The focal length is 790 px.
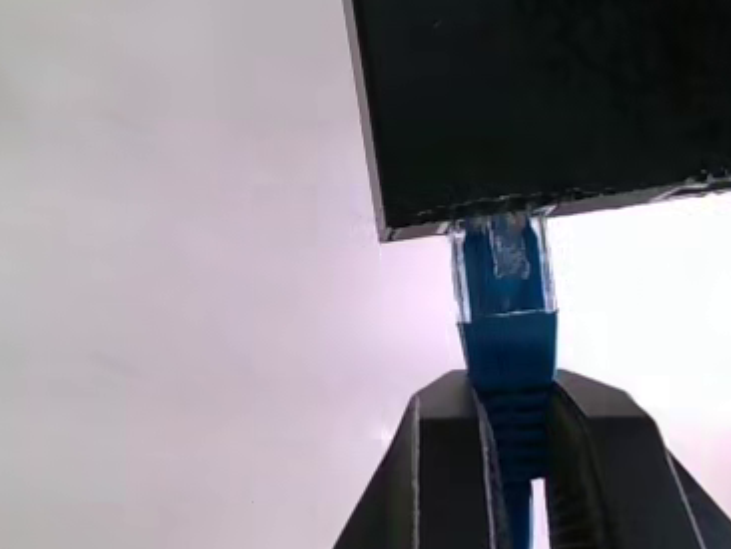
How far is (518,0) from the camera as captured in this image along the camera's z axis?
0.273 feet

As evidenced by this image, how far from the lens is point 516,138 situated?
0.08 meters

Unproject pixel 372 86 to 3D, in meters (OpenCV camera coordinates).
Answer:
(0.001, -0.019, 0.084)

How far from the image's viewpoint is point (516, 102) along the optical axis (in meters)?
0.08

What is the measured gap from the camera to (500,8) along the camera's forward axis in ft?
0.27

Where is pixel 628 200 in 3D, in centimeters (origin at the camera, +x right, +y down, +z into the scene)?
(2.9, -0.8, 8.7)

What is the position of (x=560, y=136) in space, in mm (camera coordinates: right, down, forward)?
(20, -14, 83)

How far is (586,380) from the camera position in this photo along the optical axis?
0.303 ft

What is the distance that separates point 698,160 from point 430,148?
28mm

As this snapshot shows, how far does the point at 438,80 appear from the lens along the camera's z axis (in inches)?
3.27

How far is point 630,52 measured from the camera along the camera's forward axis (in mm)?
83

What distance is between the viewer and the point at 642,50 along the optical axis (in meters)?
0.08

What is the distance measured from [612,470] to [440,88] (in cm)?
4.2

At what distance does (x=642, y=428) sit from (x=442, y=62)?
0.141ft

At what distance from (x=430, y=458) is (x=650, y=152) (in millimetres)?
39

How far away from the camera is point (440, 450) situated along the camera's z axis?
77mm

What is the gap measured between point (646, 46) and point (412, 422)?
0.05 meters

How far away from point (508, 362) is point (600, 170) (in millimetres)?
23
